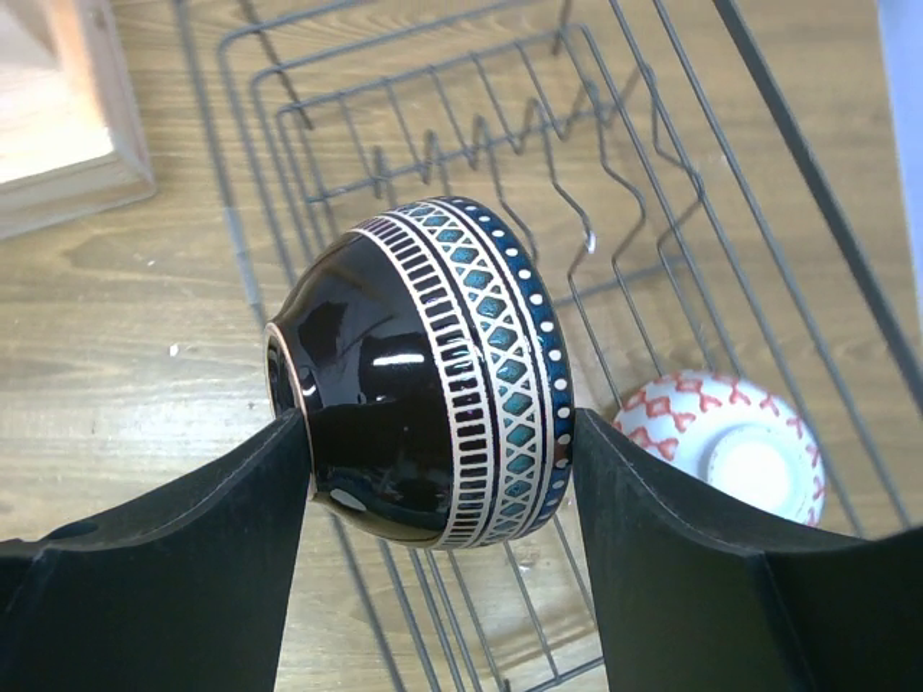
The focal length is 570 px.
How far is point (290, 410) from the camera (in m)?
0.14
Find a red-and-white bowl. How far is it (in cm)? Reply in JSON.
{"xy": [729, 438], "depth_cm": 27.3}
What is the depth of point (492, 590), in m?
0.33
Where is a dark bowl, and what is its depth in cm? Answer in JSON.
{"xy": [431, 389], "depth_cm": 13.4}
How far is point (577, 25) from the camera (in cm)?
40.0
